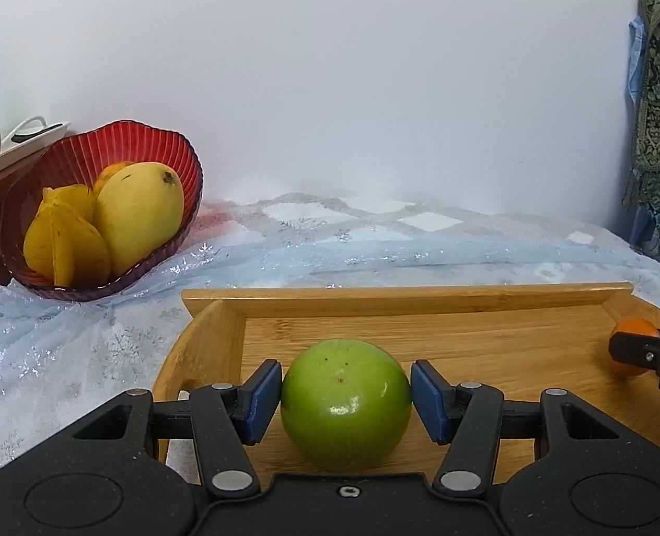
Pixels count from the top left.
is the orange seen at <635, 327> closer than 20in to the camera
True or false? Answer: true
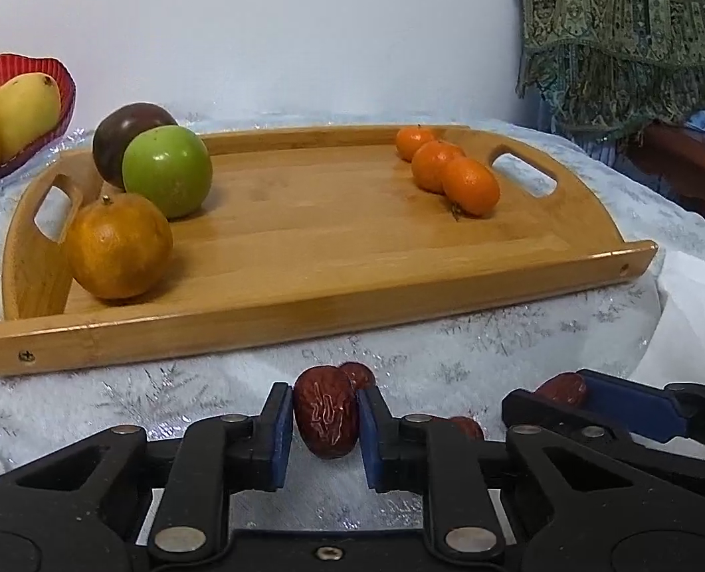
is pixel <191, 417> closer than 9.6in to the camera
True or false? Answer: true
